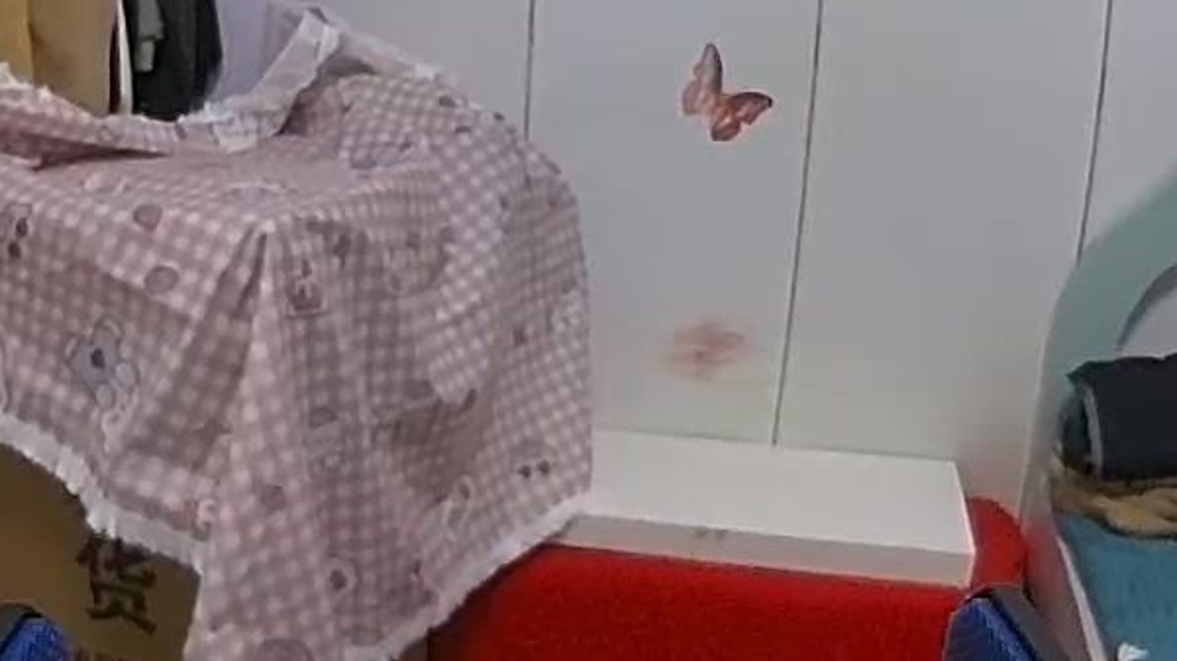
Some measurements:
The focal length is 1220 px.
Input: Would you be wrong to say the cardboard box at (120, 603) is in neither the centre nor the left of the picture?
(A) yes
(B) no
Output: A
Input: If the cloth at (283, 328) swapped spots with whatever lies at the centre of the frame, would the cloth at (283, 328) head right or left?
(A) left
(B) right
Output: B
